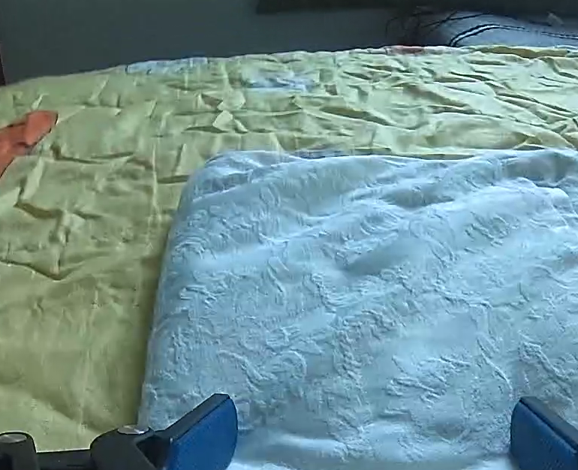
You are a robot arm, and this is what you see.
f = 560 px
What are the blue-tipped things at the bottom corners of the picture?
The gripper's fingers
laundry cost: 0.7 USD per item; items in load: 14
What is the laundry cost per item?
0.7 USD
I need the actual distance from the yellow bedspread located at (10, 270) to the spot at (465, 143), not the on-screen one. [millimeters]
299 mm
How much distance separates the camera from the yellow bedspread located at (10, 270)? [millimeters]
257 mm
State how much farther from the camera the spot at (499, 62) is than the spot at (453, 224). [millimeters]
406 mm
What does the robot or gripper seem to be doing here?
It seems to be handling or folding a piece of fabric on a bed.
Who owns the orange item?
The photo doesn't show who owns it, so I can't tell.
